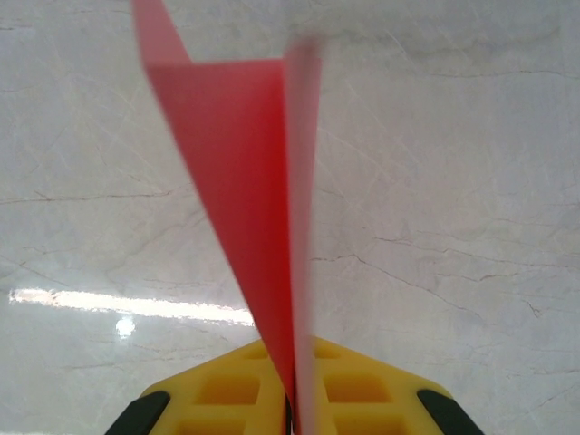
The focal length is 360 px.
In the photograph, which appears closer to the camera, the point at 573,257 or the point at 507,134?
the point at 507,134

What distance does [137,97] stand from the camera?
6.98 inches

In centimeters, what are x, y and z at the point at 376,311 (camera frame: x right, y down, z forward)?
(5.8, 5.9, 22.7)

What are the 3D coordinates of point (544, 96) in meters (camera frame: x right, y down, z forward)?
(0.154, -0.073, 0.209)

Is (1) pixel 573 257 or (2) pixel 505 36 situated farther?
(1) pixel 573 257

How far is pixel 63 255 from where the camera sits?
19.0 centimetres

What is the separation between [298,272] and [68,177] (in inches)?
5.30

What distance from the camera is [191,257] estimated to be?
201 millimetres

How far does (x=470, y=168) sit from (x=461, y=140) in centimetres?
1.8

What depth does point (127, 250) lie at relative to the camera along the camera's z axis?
195 mm

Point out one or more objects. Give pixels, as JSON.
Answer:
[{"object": "folded paper plane", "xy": [245, 181]}]

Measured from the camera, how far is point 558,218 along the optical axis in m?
0.231

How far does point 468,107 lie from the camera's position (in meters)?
0.204

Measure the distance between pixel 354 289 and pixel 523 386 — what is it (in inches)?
6.30

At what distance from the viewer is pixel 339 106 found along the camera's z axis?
0.634 feet

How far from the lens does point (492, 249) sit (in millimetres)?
229

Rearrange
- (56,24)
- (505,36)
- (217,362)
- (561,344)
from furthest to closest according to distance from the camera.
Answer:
(561,344) → (505,36) → (56,24) → (217,362)

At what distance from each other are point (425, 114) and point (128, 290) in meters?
0.196
